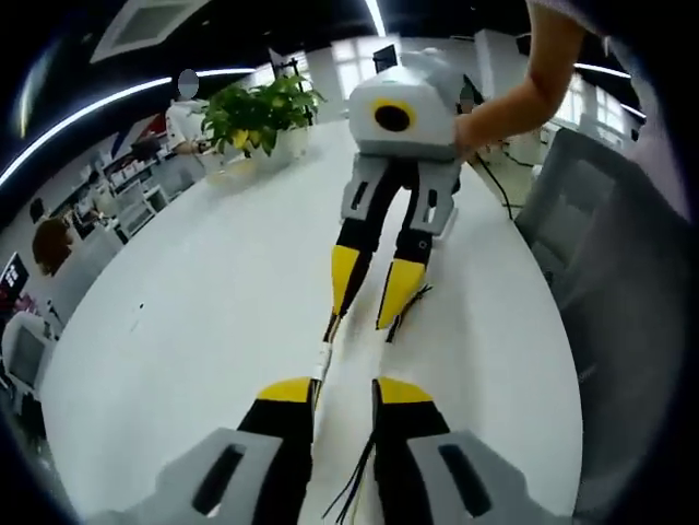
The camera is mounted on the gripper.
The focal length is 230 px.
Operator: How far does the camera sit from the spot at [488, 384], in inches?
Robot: 5.5 in
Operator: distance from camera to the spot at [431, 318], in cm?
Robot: 19.8 cm
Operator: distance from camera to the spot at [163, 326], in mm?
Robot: 245 mm
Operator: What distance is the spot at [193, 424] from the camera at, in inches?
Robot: 5.7 in
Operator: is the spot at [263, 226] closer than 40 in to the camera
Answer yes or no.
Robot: Yes
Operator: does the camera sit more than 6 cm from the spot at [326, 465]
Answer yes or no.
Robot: Yes
